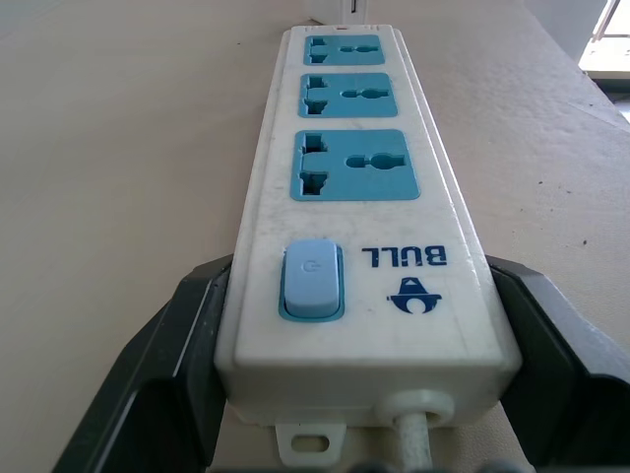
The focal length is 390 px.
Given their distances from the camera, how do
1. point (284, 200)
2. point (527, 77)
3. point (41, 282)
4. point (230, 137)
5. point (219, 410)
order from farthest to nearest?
point (527, 77) > point (230, 137) > point (41, 282) > point (284, 200) > point (219, 410)

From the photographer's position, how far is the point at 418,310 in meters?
0.074

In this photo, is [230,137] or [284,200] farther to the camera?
[230,137]

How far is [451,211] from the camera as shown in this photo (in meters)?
0.092

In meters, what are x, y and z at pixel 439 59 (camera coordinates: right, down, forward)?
(0.076, -0.109, 0.234)

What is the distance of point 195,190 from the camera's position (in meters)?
0.152

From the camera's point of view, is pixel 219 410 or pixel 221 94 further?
pixel 221 94

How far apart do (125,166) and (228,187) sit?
0.048m

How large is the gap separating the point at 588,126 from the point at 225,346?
19.8 cm

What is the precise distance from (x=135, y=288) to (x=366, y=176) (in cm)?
7.8

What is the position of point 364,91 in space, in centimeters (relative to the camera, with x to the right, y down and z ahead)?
(1.8, -5.3, 14.0)

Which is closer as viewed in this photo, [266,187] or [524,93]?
[266,187]

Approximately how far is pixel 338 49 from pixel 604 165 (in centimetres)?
12.4

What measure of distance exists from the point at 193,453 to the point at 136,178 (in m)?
0.121

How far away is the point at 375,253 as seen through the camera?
8.4 cm

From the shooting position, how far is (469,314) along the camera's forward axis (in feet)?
0.239

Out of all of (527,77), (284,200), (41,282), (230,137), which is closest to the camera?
(284,200)

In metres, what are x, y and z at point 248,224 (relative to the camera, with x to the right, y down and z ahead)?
(-0.016, -0.003, 0.094)

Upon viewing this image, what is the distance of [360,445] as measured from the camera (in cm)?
9.1

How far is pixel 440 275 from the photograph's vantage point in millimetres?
79

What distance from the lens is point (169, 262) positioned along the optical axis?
127 millimetres

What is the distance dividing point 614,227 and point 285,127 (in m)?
0.121

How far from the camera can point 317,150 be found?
11.9cm
